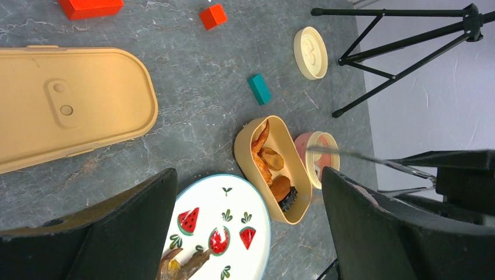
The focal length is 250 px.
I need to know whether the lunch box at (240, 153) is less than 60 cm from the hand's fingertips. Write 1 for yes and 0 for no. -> 1
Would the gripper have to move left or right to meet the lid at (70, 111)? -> left
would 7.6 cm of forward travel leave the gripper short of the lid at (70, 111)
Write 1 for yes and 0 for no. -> 1
